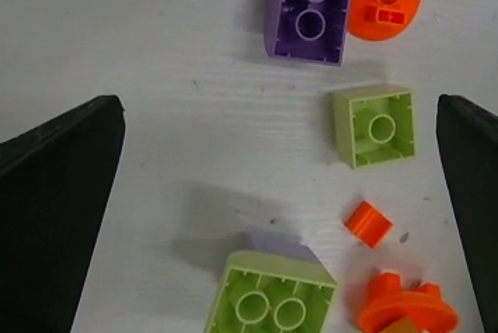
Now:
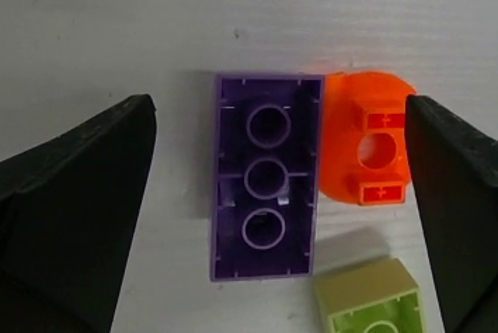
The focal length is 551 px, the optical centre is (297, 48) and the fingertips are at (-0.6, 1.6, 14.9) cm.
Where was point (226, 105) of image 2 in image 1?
out of view
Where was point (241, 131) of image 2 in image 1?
out of view
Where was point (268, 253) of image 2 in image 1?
[311, 45]
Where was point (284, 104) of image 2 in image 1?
out of view
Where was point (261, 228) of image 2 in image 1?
[308, 26]
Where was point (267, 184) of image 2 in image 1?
out of view
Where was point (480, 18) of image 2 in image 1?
out of view
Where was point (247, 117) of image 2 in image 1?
out of view
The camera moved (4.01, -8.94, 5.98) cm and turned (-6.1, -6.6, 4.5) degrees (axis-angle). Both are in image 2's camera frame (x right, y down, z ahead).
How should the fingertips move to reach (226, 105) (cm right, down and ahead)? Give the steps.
Same point in image 1: out of view, so can't triangulate
Depth: about 15.7 cm
Right of the camera = (x - centre x) * depth / focal length = (226 - 297) * 15.7 / 551 = -2.0 cm
Down from the camera = (y - centre y) * depth / focal length = (105 - 48) * 15.7 / 551 = 1.6 cm
From the fingertips = (right, down, depth) - fingertips = (-2.0, 1.6, 15.7) - (-0.6, 1.6, 14.9) = (-1.4, 0.0, 0.8) cm
Between the fingers? yes
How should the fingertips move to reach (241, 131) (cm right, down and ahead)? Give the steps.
Same point in image 1: out of view, so can't triangulate
Depth: about 16.1 cm
Right of the camera = (x - centre x) * depth / focal length = (241 - 297) * 16.1 / 551 = -1.6 cm
Down from the camera = (y - centre y) * depth / focal length = (131 - 48) * 16.1 / 551 = 2.4 cm
From the fingertips = (right, down, depth) - fingertips = (-1.6, 2.4, 16.1) - (-0.6, 1.6, 14.9) = (-1.0, 0.8, 1.2) cm
Between the fingers? maybe
